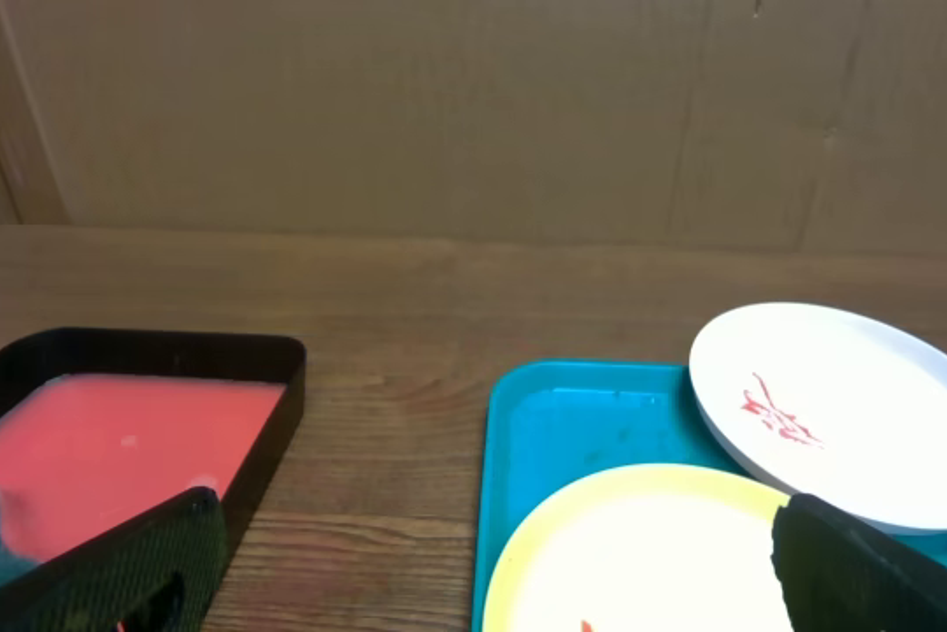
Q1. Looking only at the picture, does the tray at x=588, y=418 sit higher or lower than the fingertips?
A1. Higher

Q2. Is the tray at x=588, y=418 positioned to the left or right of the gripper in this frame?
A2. Right

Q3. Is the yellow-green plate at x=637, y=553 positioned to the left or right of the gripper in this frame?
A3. Right

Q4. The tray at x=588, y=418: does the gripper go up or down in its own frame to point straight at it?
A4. Down

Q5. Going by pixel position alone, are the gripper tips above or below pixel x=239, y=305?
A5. Below

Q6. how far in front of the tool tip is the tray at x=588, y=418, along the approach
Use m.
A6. Approximately 0.228m

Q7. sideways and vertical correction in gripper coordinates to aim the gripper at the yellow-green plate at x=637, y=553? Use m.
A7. Right by 0.067m; down by 0.154m

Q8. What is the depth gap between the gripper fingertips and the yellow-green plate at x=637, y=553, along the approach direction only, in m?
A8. Approximately 0.129m

